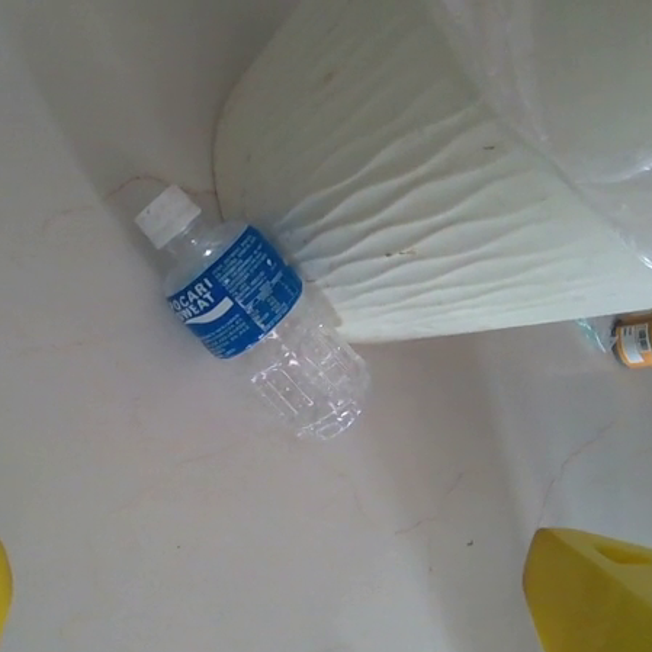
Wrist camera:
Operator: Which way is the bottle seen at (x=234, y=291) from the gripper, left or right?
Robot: left
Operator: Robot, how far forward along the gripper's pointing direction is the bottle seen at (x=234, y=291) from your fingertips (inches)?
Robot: 7.9 in
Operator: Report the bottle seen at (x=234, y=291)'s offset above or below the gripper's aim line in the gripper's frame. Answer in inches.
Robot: 1.1 in down
